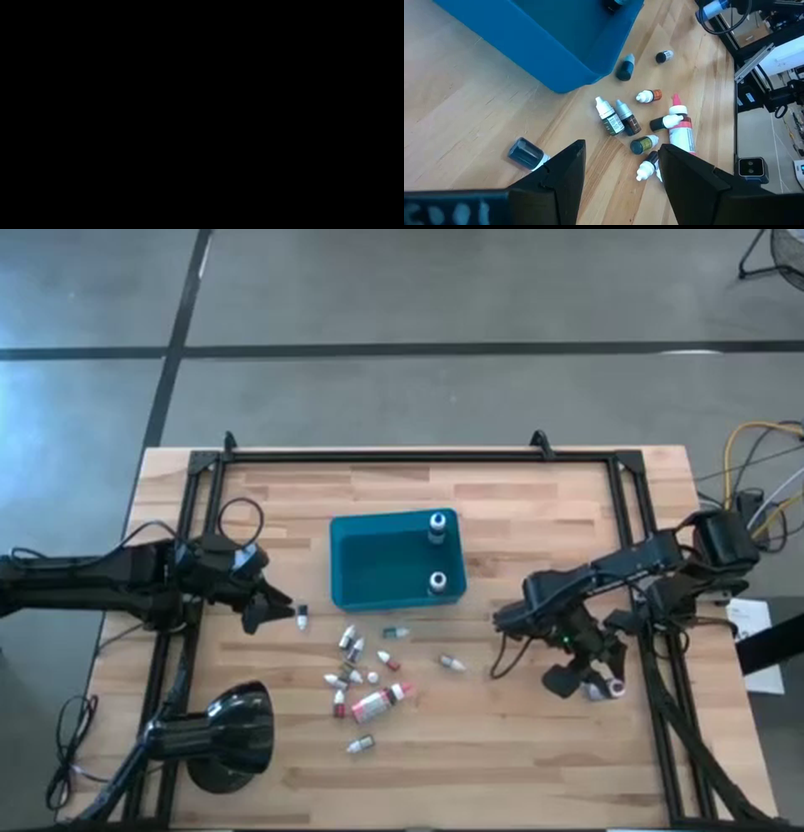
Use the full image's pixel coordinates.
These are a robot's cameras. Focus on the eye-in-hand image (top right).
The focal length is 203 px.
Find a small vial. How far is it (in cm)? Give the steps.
Position in the image: (527, 153)
Opposite edges: (522, 165), (535, 145)
Size in pixels = sqrt((535 - 522)^2 + (165 - 145)^2) = 24 px
Actual size ≈ 2.0 cm
Depth = focal length * actual size / size in pixels = 203 * 2.0 / 24 = 16.9 cm
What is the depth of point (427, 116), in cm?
15.0
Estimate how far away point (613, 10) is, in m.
0.32
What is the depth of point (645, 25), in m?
0.39
